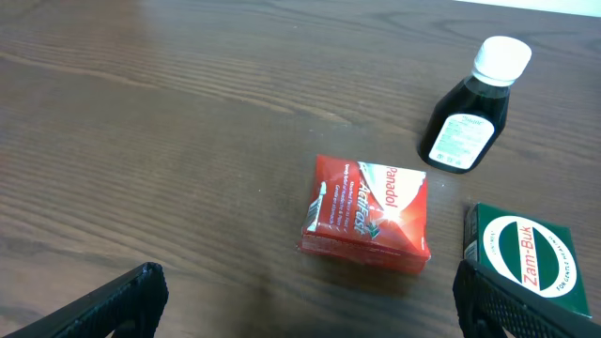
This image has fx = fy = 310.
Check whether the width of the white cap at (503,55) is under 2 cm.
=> No
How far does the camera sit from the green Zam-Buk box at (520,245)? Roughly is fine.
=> 20 cm
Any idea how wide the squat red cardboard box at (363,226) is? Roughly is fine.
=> 8 cm
